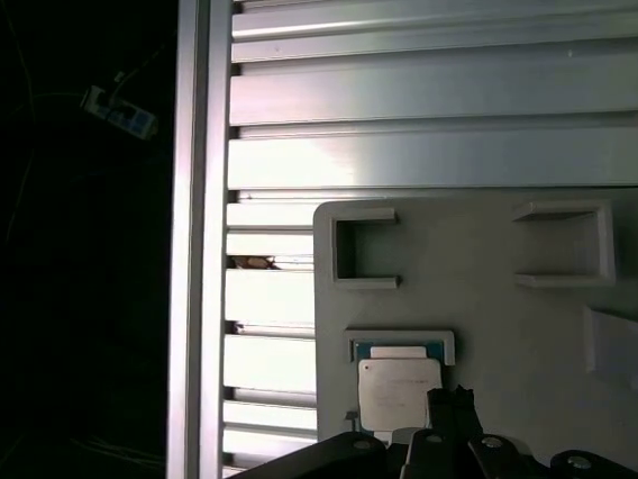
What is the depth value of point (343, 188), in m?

About 0.258 metres from the camera.

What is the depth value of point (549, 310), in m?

About 0.225 metres from the camera.

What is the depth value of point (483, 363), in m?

About 0.230 metres from the camera.

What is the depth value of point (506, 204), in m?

About 0.233 metres from the camera.

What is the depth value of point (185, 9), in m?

About 0.278 metres from the camera.

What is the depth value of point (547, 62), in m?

About 0.237 metres from the camera.

